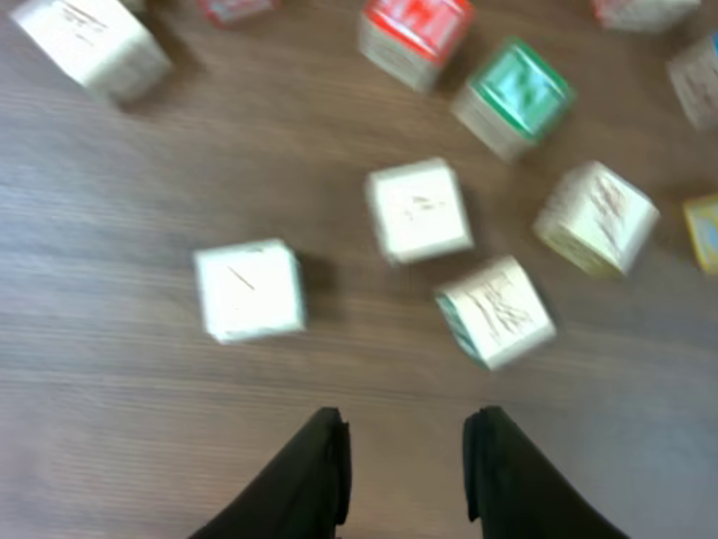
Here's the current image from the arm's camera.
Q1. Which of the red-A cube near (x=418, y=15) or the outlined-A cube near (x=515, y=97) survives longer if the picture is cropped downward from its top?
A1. The outlined-A cube.

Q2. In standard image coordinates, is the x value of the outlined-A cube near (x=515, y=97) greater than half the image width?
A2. Yes.

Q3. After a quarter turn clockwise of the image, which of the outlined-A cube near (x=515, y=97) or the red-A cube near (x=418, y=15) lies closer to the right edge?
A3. The red-A cube.

